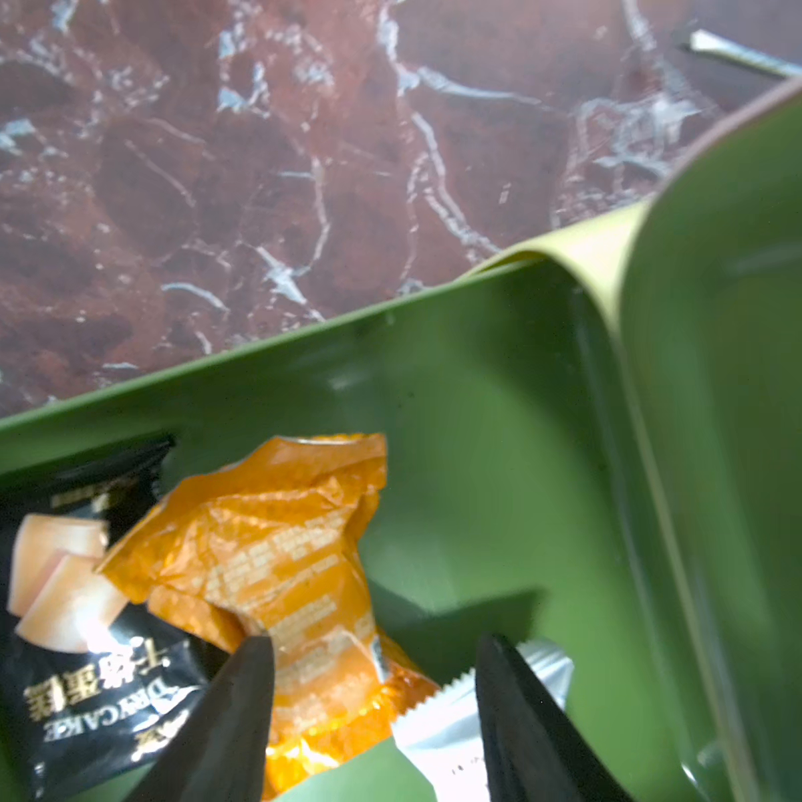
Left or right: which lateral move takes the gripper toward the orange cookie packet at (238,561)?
left
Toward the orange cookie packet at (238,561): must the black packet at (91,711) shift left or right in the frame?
right
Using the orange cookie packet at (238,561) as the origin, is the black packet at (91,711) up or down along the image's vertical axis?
down
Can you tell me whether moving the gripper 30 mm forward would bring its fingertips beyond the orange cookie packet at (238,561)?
yes
